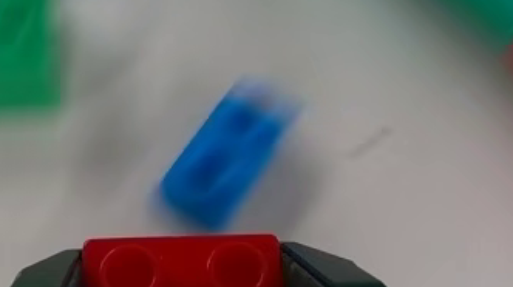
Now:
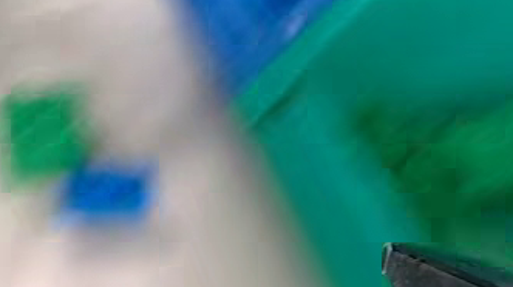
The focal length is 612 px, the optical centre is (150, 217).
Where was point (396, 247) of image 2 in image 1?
on the gripper
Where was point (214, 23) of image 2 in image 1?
out of view
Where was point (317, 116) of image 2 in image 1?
out of view
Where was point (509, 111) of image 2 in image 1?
out of view
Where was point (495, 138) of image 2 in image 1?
out of view
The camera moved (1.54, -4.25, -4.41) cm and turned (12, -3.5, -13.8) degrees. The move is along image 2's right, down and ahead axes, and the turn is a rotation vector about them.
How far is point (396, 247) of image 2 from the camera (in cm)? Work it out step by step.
Match in image 1: it moves with the camera, so can't triangulate
Estimated depth ≈ 10.3 cm
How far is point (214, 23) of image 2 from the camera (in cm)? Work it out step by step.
Match in image 1: out of view, so can't triangulate
Estimated depth ≈ 24.9 cm
